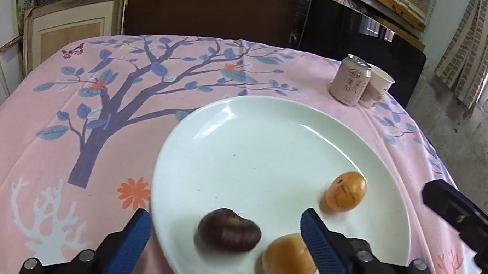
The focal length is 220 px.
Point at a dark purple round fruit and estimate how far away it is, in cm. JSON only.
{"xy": [223, 230], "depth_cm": 13.9}
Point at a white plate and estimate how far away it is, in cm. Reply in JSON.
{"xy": [262, 157], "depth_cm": 22.7}
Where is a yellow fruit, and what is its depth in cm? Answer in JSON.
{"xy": [288, 265], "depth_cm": 12.0}
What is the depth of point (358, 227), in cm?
18.4
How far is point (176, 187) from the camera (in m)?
0.17
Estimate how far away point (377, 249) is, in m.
0.16
